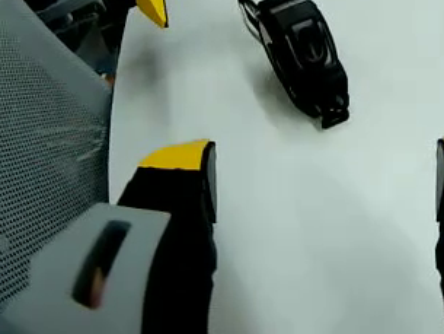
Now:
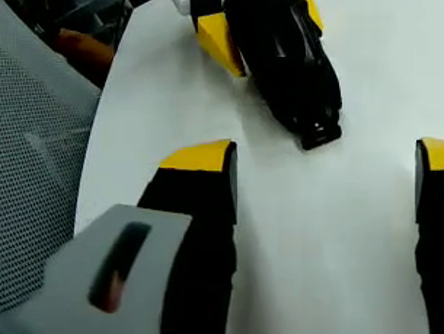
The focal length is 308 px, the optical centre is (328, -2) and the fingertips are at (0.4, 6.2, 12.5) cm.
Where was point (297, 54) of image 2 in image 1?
[321, 58]
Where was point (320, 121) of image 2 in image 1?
[335, 107]
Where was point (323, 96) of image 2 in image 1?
[335, 89]
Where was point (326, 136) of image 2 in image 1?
[339, 117]
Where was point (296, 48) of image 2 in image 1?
[321, 54]
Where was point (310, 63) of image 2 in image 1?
[328, 65]
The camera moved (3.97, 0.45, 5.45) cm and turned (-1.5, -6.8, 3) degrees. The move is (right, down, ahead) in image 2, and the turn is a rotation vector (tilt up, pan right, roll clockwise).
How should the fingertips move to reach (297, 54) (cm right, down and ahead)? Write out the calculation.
Match in image 1: (321, 58)
Lens distortion: small
Corrected for the turn = (321, 58) rotated by (1.5, 6.8, -3) degrees = (361, 49)
Parallax in x = 361 − 297 = 64 px
Pixels from centre = 361 − 328 = 33 px
Depth = (focal length × move right − pixels from centre × move ahead) / parallax = (308 × 3.97 − 33 × 5.45) / 64 = (1222.76 − 179.85) / 64 = 1042.91 / 64 = 16.3 cm
Right of the camera = (x − centre x) × depth / focal length = (297 − 328) × 16.3 / 308 = -1.6 cm
Down from the camera = (y − centre y) × depth / focal length = (54 − (-2)) × 16.3 / 308 = 3.0 cm
Offset = (right, down, depth) − fingertips = (-1.6, 3.0, 16.3) − (0.4, 6.2, 12.5) = (-2.0, -3.2, 3.8) cm
Between the fingers? no
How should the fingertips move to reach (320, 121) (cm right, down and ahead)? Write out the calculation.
Match in image 1: (335, 107)
Lens distortion: small
Corrected for the turn = (335, 107) rotated by (1.5, 6.8, -3) degrees = (377, 98)
Parallax in x = 377 − 320 = 57 px
Pixels from centre = 377 − 328 = 49 px
Depth = (focal length × move right − pixels from centre × move ahead) / parallax = (308 × 3.97 − 49 × 5.45) / 57 = (1222.76 − 267.05) / 57 = 955.71 / 57 = 16.8 cm
Right of the camera ≈ -0.4 cm
Down from the camera ≈ 7.1 cm
Offset = (right, down, depth) − fingertips = (-0.4, 7.1, 16.8) − (0.4, 6.2, 12.5) = (-0.8, 0.9, 4.3) cm
Between the fingers? no
